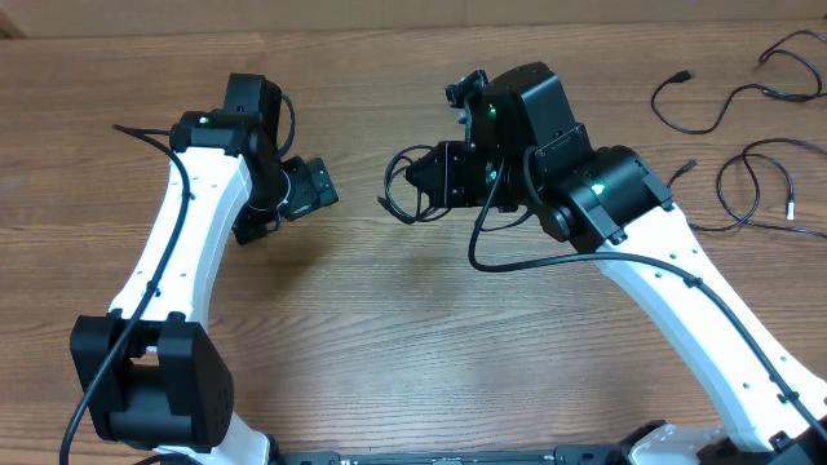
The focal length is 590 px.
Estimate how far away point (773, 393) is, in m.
0.397
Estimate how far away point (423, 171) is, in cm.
65.8
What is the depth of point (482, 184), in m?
0.566
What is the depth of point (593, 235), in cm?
45.0
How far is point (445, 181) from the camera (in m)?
0.569
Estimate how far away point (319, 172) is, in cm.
75.1
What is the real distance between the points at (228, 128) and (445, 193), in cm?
21.3
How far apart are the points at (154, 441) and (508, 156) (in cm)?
38.3
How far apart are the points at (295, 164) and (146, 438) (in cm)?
37.5
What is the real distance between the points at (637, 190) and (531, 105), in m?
0.105
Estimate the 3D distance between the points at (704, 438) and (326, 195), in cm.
48.8
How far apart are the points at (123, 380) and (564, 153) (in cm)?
40.0
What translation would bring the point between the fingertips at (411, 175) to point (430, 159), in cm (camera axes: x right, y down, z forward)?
2.1, -1.2, -4.6
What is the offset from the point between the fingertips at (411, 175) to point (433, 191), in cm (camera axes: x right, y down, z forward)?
2.2, 2.5, -8.6
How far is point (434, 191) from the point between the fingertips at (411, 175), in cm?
9.4
